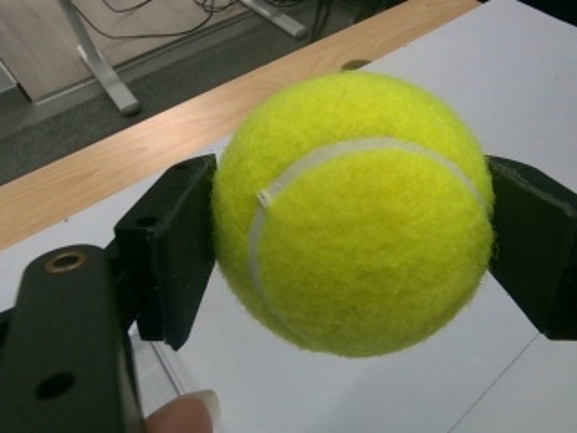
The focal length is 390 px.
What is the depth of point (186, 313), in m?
0.086
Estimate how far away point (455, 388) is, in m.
0.238
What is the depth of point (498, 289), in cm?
27.8
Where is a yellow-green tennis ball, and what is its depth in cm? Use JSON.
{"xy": [352, 188], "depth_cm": 7.9}
